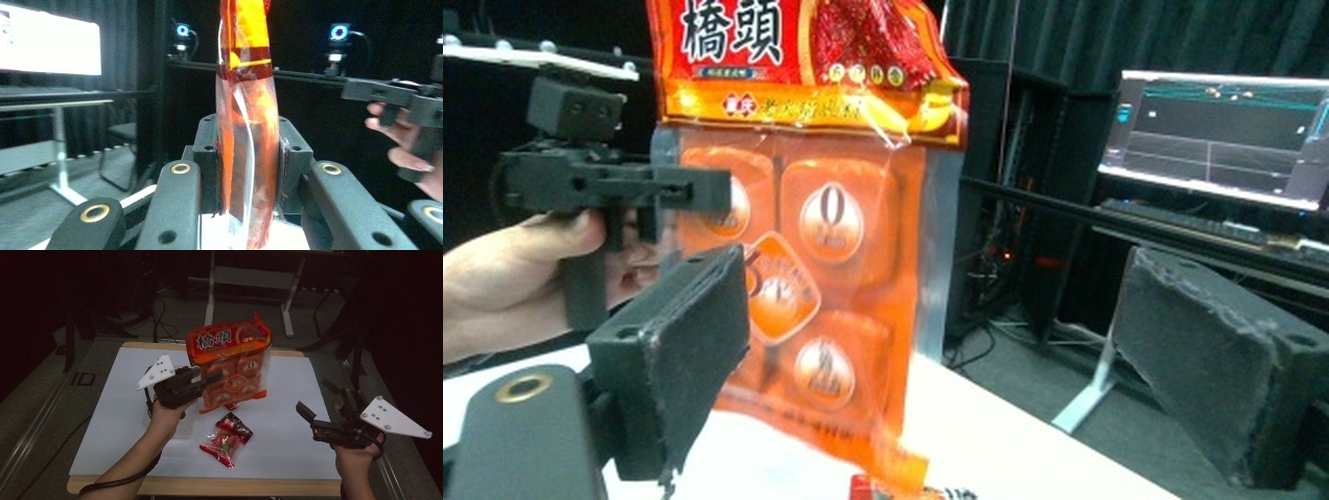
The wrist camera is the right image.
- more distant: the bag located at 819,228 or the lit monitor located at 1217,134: The lit monitor.
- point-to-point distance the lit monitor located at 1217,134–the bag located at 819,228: 1.60 m.
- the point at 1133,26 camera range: 1.84 m.
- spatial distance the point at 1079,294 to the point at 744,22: 2.13 m.
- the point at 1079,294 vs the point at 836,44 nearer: The point at 836,44.
